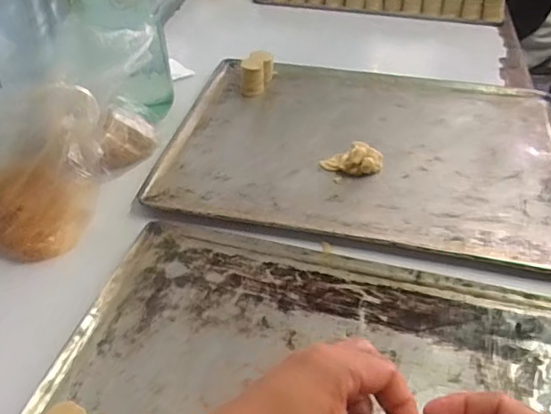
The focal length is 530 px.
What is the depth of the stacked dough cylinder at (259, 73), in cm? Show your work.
Edges: (257, 50), (257, 95)
True size ≈ 6.2 cm
Size in pixels = 95 - 50 = 45 px
Distance from the camera = focal length * true size / size in pixels = 530 * 6.2 / 45 = 73.0 cm
